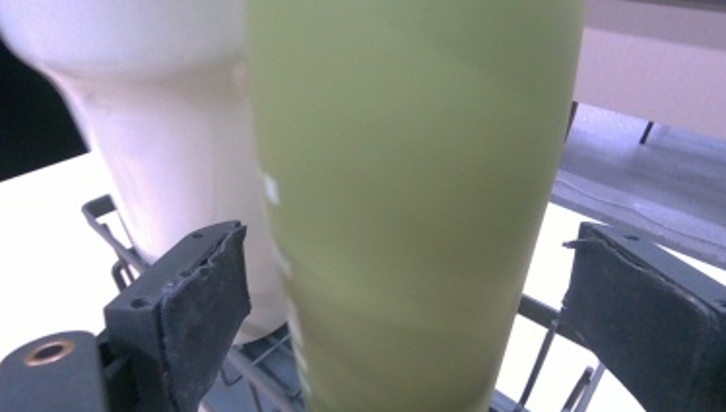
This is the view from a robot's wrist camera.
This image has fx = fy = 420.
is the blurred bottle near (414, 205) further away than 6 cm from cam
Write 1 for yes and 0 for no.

1

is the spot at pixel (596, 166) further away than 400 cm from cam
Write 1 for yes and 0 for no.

0

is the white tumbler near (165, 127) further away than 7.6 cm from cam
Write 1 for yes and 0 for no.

1

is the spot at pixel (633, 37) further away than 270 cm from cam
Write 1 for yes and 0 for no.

0

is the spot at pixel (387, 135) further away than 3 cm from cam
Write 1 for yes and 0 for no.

1

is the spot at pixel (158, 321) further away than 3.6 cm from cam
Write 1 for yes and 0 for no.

1

